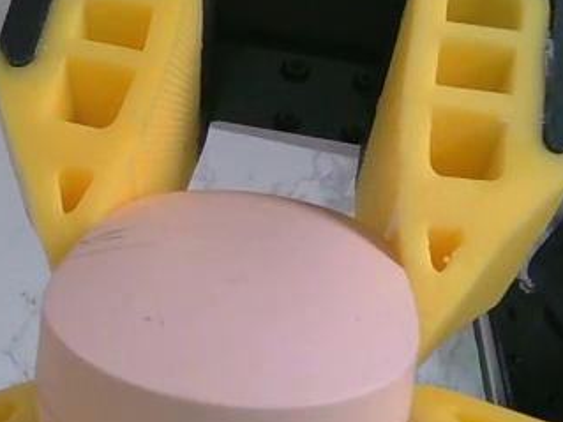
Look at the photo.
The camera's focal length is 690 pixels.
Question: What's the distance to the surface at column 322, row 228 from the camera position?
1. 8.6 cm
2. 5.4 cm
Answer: 1. 8.6 cm

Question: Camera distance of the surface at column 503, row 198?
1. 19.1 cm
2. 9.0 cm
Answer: 2. 9.0 cm

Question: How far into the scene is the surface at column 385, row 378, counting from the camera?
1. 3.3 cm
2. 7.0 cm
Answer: 2. 7.0 cm

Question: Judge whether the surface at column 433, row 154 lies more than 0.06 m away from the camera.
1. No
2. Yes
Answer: 2. Yes

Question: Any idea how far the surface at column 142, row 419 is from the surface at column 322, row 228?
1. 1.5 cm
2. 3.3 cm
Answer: 2. 3.3 cm

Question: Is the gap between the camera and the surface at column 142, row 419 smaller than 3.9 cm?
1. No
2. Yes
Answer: 1. No

